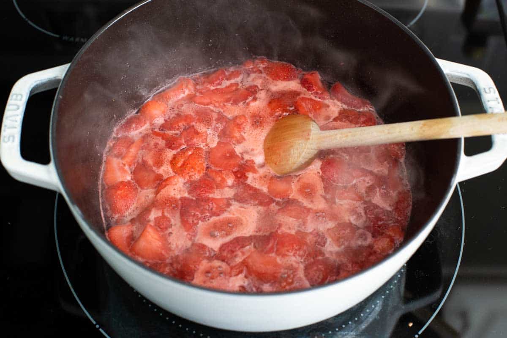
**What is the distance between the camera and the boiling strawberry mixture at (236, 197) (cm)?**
49.3 cm.

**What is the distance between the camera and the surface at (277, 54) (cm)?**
56.9 cm.

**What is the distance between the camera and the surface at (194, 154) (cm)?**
51.3 cm.

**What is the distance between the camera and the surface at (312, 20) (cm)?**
53.0 cm.

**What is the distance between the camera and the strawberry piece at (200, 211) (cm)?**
48.4 cm.

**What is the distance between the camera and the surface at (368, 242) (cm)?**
47.3 cm.

